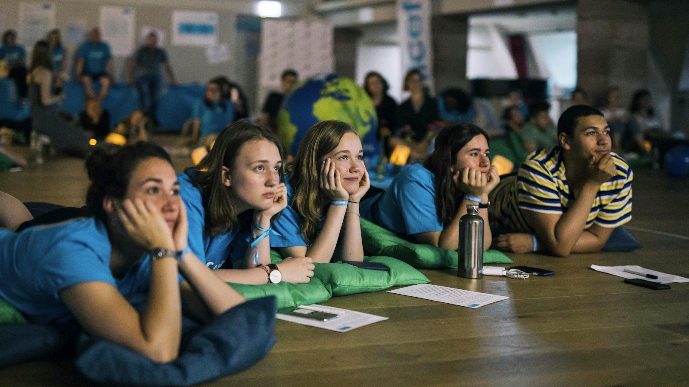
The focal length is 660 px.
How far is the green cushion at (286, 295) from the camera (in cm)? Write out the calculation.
Opposite edges: (228, 283), (330, 296)
Actual span parallel to the image plane ≈ 39.1 cm
Span in pixels = √((330 - 228)² + (296 - 283)²) = 103 px
Depth = focal length × actual span / span in pixels = 660 × 39.1 / 103 = 250.5 cm
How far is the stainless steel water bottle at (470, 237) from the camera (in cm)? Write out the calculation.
Opposite edges: (472, 204), (469, 278)
Actual span parallel to the image plane ≈ 34.4 cm
Span in pixels = √((472 - 469)² + (278 - 204)²) = 74 px
Depth = focal length × actual span / span in pixels = 660 × 34.4 / 74 = 306.8 cm
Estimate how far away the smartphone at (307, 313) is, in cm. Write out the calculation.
Opposite edges: (281, 309), (334, 318)
Actual span parallel to the image plane ≈ 19.5 cm
Span in pixels = √((334 - 281)² + (318 - 309)²) = 54 px
Depth = focal length × actual span / span in pixels = 660 × 19.5 / 54 = 238.3 cm
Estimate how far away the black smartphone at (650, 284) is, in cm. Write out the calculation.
Opposite edges: (625, 279), (669, 288)
Actual span parallel to the image plane ≈ 20.9 cm
Span in pixels = √((669 - 625)² + (288 - 279)²) = 45 px
Depth = focal length × actual span / span in pixels = 660 × 20.9 / 45 = 306.5 cm
